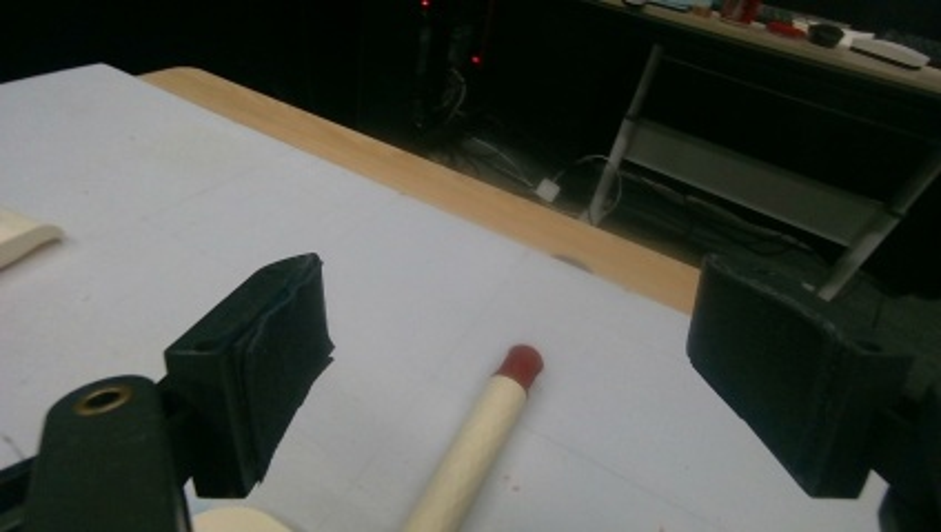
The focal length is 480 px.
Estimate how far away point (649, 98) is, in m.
1.493
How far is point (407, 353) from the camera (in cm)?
28.5
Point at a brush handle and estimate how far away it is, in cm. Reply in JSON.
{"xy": [482, 437], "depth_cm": 22.8}
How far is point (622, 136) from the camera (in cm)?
152.2
